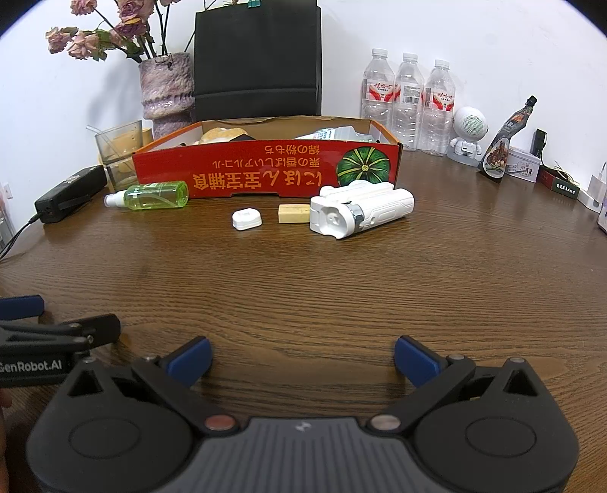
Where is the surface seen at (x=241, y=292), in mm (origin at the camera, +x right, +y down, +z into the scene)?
(-45, 15, 194)

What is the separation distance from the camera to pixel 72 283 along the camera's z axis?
7.78 inches

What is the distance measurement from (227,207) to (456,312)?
0.253 m

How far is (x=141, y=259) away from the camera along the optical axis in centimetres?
22.6

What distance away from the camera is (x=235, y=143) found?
0.901ft

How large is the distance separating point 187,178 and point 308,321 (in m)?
0.241

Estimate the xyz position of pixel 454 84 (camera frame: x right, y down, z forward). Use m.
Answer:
(0.316, -0.397, 0.440)

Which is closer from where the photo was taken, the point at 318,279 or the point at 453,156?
the point at 318,279

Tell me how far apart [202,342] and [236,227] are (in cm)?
15.7

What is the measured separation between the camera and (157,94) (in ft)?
1.477

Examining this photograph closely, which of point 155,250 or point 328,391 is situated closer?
point 328,391

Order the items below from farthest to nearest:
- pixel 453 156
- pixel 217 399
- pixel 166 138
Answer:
pixel 453 156 → pixel 166 138 → pixel 217 399

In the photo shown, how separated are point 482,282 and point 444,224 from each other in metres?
0.097

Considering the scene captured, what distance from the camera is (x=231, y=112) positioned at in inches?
19.02

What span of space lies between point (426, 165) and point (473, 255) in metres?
0.301

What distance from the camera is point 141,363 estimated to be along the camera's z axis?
7.9 centimetres

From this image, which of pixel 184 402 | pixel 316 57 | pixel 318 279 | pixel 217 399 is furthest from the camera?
pixel 316 57

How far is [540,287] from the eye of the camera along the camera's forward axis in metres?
0.195

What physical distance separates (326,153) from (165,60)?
463 millimetres

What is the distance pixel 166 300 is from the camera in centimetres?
18.5

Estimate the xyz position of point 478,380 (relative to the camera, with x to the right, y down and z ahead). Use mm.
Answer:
(56, 35, 74)

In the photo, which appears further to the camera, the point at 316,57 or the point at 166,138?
the point at 316,57

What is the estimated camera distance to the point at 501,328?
16.2 cm
